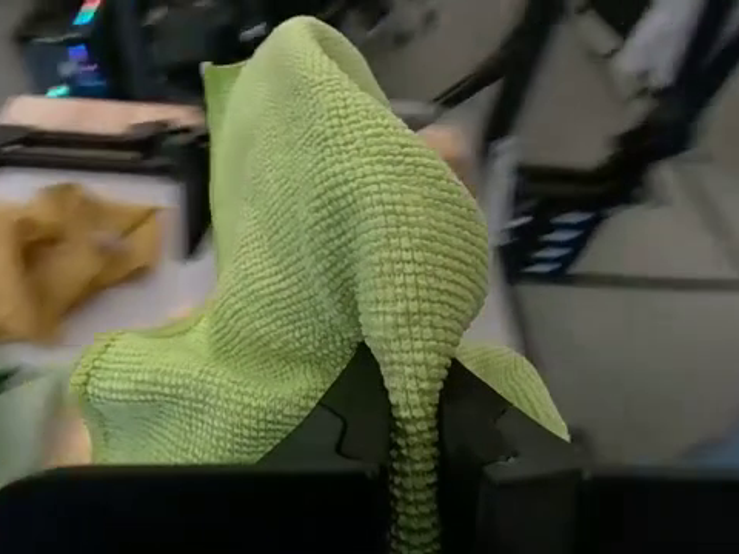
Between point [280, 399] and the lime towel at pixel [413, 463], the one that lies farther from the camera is point [280, 399].
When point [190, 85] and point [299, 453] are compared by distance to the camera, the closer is point [299, 453].
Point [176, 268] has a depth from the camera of 64.4 cm.
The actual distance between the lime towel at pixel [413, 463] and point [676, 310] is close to 204.5 cm.
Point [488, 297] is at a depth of 67.7 cm.
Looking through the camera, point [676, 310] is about 180.4 cm away.
